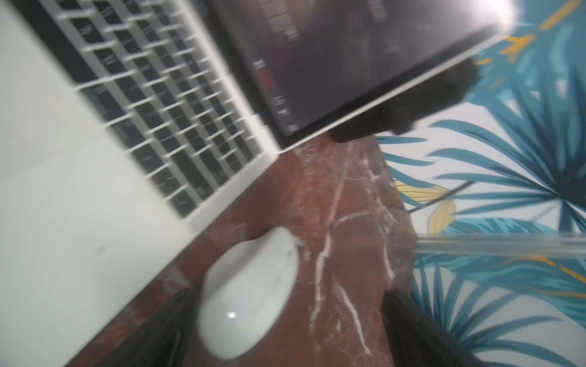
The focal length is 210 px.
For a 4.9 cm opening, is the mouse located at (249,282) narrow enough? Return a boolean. false
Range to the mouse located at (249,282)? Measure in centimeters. 16.7 cm
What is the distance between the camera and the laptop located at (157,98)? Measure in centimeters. 15.8 cm
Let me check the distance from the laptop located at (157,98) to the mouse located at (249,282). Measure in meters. 0.152 m
